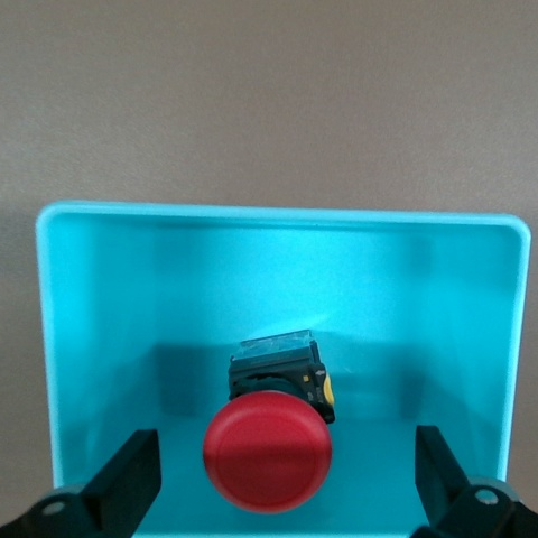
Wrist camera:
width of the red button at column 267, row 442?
Around 3.7 centimetres across.
